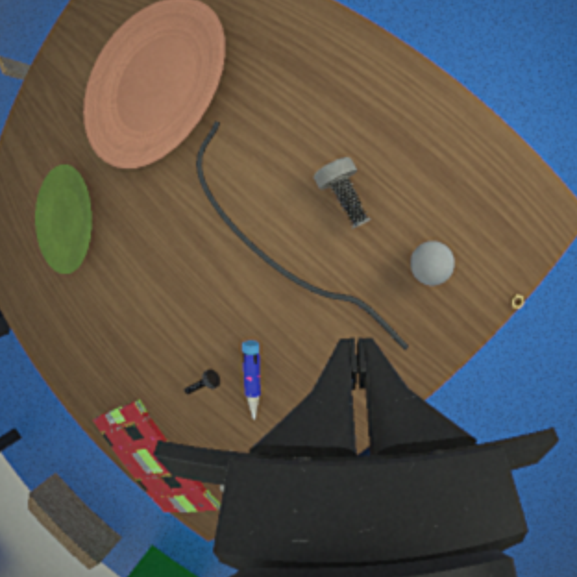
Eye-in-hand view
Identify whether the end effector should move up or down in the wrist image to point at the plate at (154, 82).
up
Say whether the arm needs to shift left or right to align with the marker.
left
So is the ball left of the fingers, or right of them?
right
